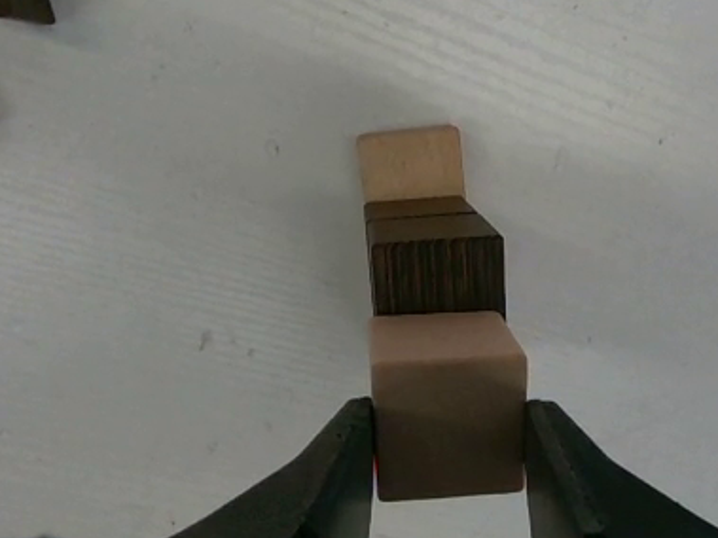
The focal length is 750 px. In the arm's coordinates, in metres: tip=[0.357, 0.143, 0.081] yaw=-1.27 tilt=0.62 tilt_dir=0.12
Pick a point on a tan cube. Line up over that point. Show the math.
Tan cube: pixel (448, 404)
Where the gripper would land: (455, 398)
Gap right in the image ≈ -0.003 m
Gap up in the image ≈ 0.004 m
Image right, in the arm's axes = (cos(yaw), sin(yaw)) = (cos(-1.27), sin(-1.27)) = (0.296, -0.955)
Image up, in the arm's axes = (-sin(yaw), cos(yaw)) = (0.955, 0.296)
Move = gap right × image right + gap up × image up = -0.003 × (0.296, -0.955) + 0.004 × (0.955, 0.296) = (0.003, 0.004) m
Target = tip + move = (0.357, 0.143) + (0.003, 0.004) = (0.360, 0.147) m
Length of the move = √(0.003² + 0.004²) = 0.005 m
Lined up before the move (within 0.02 m)? 0.005 < 0.02, so yes
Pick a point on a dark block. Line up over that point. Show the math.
Dark block: pixel (432, 262)
Where the gripper would land: (455, 398)
Gap right in the image ≈ -0.002 m
Gap up in the image ≈ 0.024 m
Image right, in the arm's axes = (cos(yaw), sin(yaw)) = (cos(-1.27), sin(-1.27)) = (0.296, -0.955)
Image up, in the arm's axes = (-sin(yaw), cos(yaw)) = (0.955, 0.296)
Move = gap right × image right + gap up × image up = -0.002 × (0.296, -0.955) + 0.024 × (0.955, 0.296) = (0.022, 0.009) m
Target = tip + move = (0.357, 0.143) + (0.022, 0.009) = (0.379, 0.152) m
Length of the move = √(0.022² + 0.009²) = 0.024 m
Lined up before the move (within 0.02 m)? 0.024 ≥ 0.02, so no
